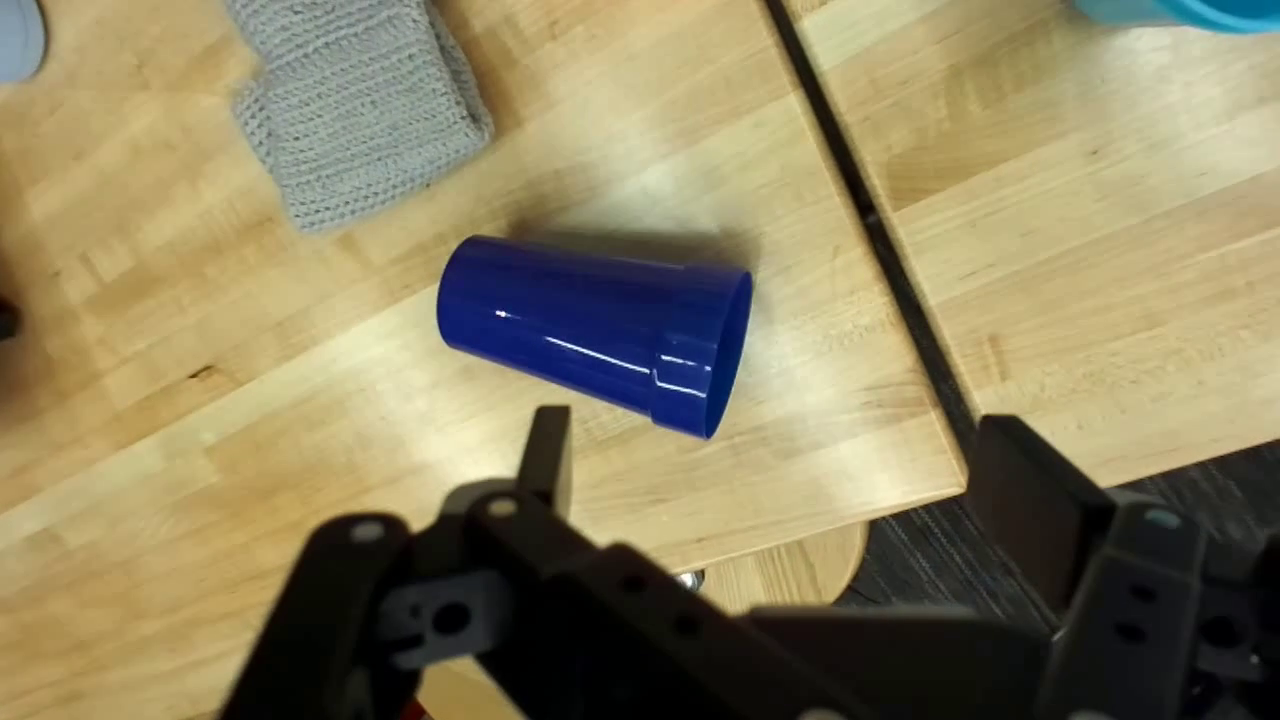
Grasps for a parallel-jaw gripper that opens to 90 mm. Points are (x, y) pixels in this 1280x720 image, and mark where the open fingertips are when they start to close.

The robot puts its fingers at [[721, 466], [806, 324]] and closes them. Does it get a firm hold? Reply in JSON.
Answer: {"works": false, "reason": "misses"}

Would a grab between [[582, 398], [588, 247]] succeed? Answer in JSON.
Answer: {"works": true}

